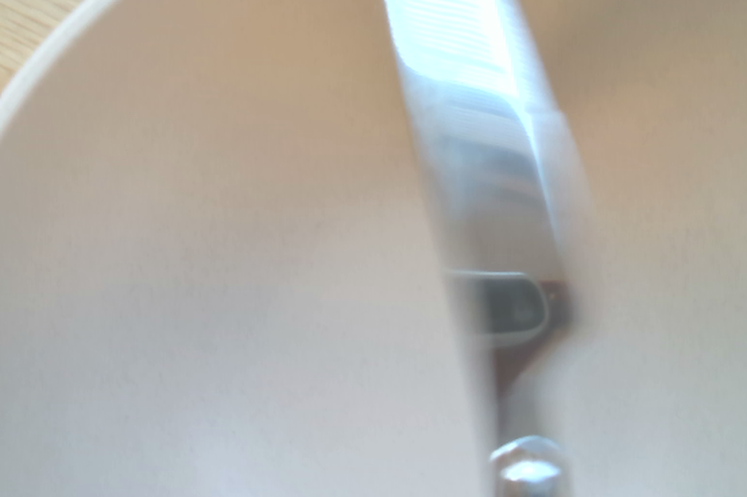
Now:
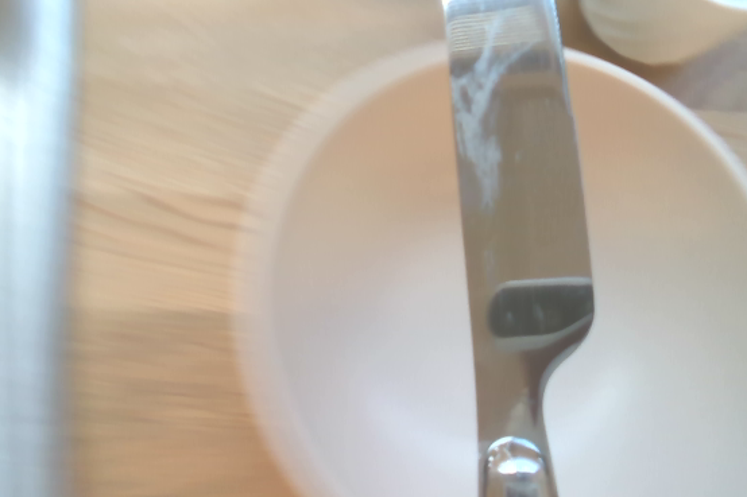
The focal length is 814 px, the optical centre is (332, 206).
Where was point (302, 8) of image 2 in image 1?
out of view
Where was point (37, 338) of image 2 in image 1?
out of view
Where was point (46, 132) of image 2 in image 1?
out of view
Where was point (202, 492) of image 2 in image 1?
out of view
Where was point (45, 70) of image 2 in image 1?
out of view
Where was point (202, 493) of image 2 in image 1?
out of view
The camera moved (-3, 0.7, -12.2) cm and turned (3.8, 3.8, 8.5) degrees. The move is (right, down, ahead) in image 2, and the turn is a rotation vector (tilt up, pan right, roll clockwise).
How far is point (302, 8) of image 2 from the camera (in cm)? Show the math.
Same point in image 1: out of view, so can't triangulate
Depth by eye ≈ 37.1 cm
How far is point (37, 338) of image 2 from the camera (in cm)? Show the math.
Same point in image 1: out of view, so can't triangulate
Depth by eye ≈ 33.5 cm
